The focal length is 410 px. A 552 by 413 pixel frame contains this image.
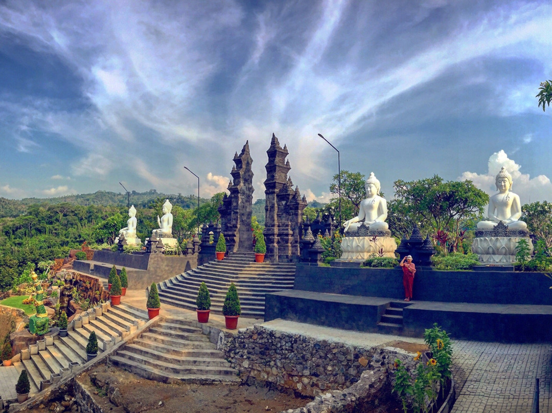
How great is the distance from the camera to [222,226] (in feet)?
91.5

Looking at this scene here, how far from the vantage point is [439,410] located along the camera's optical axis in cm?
726

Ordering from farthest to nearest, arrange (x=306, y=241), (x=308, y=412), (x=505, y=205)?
(x=306, y=241) → (x=505, y=205) → (x=308, y=412)

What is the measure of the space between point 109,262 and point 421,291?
2461 centimetres

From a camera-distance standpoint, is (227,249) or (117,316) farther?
(227,249)

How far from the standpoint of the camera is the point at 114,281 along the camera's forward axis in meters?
19.9

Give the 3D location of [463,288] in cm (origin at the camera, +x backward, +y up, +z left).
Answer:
(-1273, -256, -585)

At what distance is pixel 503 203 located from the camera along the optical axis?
14625 mm

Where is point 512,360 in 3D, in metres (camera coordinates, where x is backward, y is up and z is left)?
(-9.06, -3.42, -5.25)

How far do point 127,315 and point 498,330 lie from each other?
14.7 metres

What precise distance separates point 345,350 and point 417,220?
21.8 m

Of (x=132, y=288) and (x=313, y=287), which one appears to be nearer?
(x=313, y=287)

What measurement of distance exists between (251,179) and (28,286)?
1983 centimetres

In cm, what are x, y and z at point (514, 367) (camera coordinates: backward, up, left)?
(-867, -341, -507)

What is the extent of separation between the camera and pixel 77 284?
27531 millimetres

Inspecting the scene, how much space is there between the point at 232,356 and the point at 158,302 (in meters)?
4.64

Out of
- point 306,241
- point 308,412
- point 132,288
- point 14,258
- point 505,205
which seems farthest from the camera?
point 14,258

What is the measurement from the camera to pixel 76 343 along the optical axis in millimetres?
17234

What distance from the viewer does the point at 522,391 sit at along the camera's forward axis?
758 centimetres

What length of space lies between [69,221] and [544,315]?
6308 centimetres

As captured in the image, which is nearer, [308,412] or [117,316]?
[308,412]

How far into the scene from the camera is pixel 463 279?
1276 centimetres

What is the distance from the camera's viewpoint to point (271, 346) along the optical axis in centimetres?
1246
